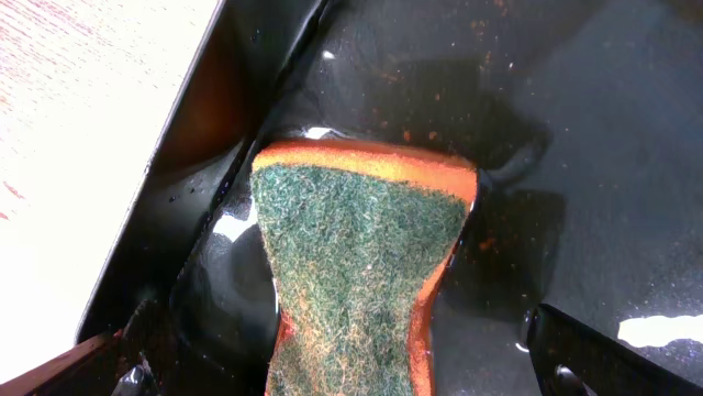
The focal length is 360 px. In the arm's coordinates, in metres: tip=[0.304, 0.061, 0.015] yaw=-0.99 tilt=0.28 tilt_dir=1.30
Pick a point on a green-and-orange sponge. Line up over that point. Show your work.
Green-and-orange sponge: pixel (357, 264)
Spot straight below the gripper: (350, 323)
Error right in the image ≈ 0.000 m
Error up in the image ≈ 0.017 m
Image right, in the arm's axes = (cos(yaw), sin(yaw)) = (cos(-0.99), sin(-0.99)) = (0.549, -0.836)
Image up, in the arm's axes = (-sin(yaw), cos(yaw)) = (0.836, 0.549)
Move = error right × image right + error up × image up = 0.000 × (0.549, -0.836) + 0.017 × (0.836, 0.549) = (0.014, 0.009) m
New position = tip + move = (0.304, 0.061) + (0.014, 0.009) = (0.318, 0.070) m
Length of the move = √(0.014² + 0.009²) = 0.017 m
Lined up to begin with (within 0.02 m)? 0.017 < 0.02, so yes
